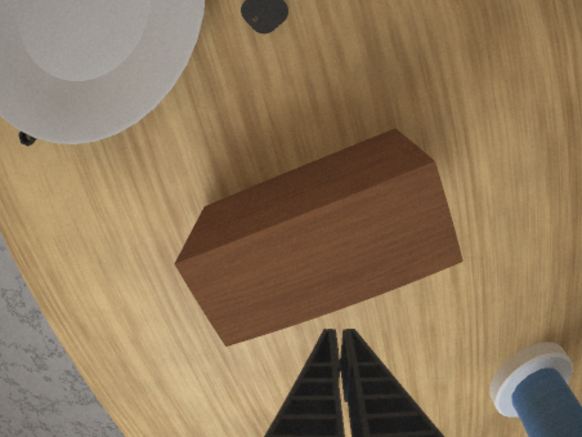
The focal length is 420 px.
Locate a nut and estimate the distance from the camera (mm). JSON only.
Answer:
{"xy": [25, 139], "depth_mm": 275}

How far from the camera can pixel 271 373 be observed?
14.18 inches

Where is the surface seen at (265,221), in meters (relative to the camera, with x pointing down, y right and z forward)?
(0.001, -0.013, 0.221)

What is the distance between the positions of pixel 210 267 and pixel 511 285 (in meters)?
0.256

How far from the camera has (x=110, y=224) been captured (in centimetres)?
30.5

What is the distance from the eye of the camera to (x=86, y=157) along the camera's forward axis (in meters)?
0.284

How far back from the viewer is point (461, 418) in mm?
391

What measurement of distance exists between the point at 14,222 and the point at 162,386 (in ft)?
0.662

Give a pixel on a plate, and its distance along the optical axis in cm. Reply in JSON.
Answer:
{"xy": [83, 10], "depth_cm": 23.9}

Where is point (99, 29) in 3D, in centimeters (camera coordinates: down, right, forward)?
(-12.6, -12.9, 24.5)

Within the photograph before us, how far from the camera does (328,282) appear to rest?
224 millimetres

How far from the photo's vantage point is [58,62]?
253 mm

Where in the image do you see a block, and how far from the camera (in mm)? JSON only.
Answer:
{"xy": [319, 239], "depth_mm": 214}

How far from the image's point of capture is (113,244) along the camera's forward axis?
12.26 inches

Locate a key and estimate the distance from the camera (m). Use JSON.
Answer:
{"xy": [268, 8], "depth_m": 0.243}

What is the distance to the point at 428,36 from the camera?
9.90 inches
